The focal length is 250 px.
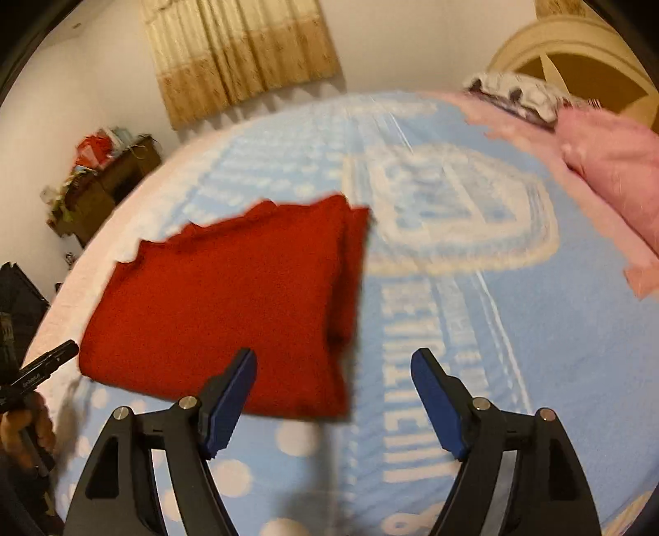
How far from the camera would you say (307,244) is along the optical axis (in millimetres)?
264

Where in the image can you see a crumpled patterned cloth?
(515,93)

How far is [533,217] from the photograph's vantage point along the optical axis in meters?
0.237

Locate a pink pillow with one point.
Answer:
[618,177]

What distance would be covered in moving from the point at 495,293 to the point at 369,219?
167 mm

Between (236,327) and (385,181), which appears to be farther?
(385,181)

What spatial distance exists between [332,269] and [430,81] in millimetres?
2102

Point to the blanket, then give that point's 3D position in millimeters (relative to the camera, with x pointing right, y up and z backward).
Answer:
[536, 330], at (161, -36, -148)

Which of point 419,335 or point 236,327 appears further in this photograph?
point 236,327

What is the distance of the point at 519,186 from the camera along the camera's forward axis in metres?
0.280

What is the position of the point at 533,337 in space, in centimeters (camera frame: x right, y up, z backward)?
(15.4, -4.1, -14.5)

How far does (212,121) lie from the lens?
1.678m

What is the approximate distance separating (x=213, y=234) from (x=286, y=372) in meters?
0.255

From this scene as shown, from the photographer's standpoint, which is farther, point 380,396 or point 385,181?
point 385,181

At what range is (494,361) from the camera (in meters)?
0.144

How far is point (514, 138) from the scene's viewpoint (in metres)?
0.388

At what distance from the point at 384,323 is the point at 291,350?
75mm

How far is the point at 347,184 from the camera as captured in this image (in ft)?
1.151

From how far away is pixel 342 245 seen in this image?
24.8 cm

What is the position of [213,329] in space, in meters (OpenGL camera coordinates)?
(-0.109, -0.042, -0.215)
